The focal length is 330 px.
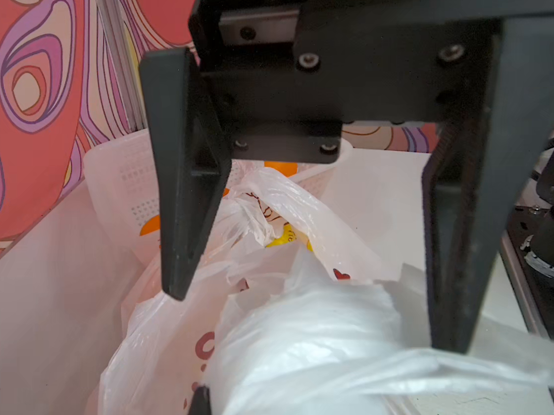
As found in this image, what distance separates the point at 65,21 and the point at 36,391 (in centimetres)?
62.2

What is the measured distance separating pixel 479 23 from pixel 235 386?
0.106 m

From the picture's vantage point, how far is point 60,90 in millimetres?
592

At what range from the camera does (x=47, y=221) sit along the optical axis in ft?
1.726

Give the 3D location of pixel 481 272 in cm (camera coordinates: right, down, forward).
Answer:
(5.1, 1.6, 9.9)

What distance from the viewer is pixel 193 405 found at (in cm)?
8.1

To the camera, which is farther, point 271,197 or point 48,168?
point 48,168

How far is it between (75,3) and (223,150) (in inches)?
27.78

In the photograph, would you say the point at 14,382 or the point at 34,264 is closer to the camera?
the point at 14,382

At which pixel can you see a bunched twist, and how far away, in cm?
[250,221], 30.3 cm

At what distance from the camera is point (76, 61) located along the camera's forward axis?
0.628 m

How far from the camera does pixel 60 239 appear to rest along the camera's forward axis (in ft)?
1.613

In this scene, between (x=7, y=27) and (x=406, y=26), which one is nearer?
(x=406, y=26)

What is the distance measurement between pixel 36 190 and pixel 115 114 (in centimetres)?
28.4

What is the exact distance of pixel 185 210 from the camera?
11.5 cm

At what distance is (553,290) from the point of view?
445 millimetres

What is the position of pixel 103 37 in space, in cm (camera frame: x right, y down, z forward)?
(-39.1, -36.0, 69.8)

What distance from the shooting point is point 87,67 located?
25.98 inches
